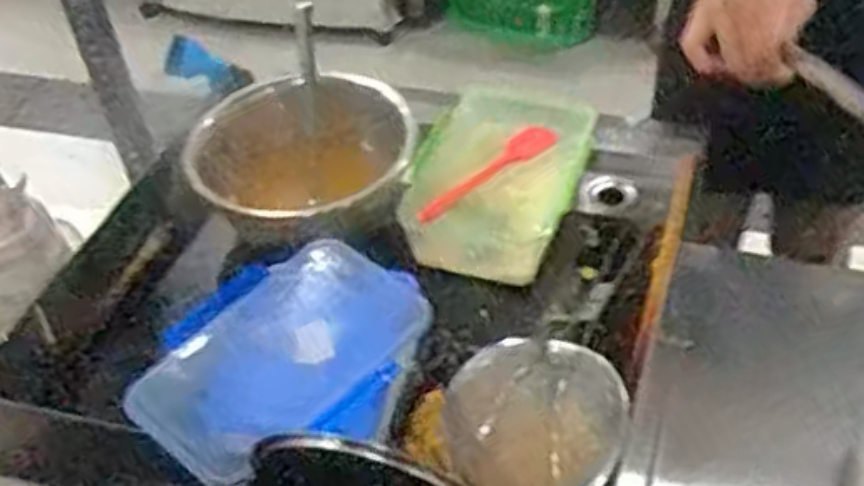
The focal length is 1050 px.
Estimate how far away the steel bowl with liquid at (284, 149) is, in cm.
119.0
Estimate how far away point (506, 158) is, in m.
1.14
